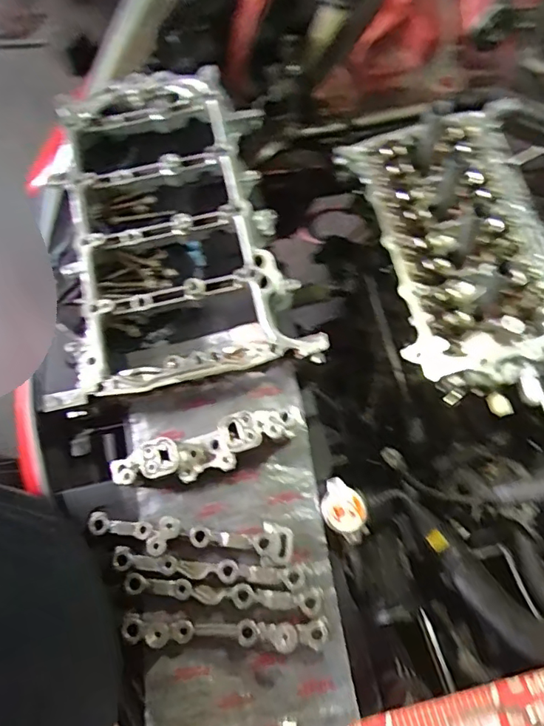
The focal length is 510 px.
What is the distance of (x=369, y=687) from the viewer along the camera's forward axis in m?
0.478

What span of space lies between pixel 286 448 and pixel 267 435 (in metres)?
0.040

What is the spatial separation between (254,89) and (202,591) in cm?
72.6

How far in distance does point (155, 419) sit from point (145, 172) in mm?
292

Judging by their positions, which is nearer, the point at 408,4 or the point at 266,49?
the point at 266,49

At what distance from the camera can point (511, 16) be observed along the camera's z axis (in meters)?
0.750

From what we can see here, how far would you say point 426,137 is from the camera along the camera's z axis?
2.430 feet

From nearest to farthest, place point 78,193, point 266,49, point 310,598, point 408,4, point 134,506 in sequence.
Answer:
point 310,598 < point 134,506 < point 78,193 < point 266,49 < point 408,4

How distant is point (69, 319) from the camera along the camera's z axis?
23.97 inches

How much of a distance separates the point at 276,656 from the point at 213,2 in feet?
2.807

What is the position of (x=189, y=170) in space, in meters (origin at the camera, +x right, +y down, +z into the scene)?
(-0.096, -0.225, 0.596)

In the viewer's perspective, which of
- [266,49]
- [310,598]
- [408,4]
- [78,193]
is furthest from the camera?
[408,4]

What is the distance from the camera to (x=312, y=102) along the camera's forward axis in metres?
0.900

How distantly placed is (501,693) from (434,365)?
1.191ft

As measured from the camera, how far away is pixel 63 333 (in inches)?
23.64

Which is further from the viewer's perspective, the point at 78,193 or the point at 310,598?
the point at 78,193

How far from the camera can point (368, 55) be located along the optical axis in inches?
34.36

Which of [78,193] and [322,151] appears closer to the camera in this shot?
[78,193]

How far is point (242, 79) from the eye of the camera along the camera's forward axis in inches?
30.77

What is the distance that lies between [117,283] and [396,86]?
2.123ft

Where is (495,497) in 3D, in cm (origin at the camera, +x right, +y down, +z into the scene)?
(25.4, 15.3, 58.0)

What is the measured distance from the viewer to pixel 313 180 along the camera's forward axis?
1064mm

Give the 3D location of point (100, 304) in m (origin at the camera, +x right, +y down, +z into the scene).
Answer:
(-0.180, -0.062, 0.538)
